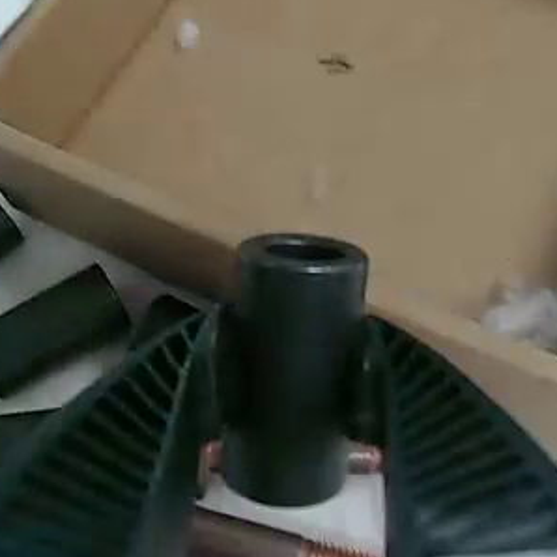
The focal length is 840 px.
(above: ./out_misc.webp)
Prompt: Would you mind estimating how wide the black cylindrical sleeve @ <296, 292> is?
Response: 2 cm

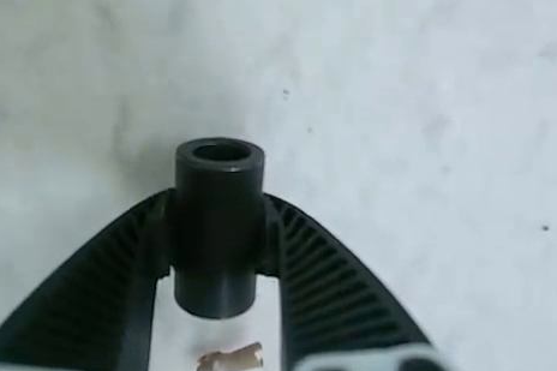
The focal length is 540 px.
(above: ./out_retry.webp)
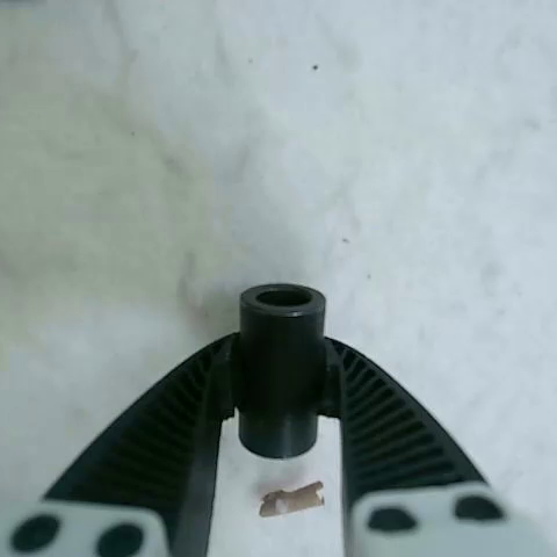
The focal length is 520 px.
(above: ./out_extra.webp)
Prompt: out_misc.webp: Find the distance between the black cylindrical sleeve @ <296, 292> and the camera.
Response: 12 cm

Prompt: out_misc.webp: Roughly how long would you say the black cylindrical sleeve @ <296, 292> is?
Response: 4 cm

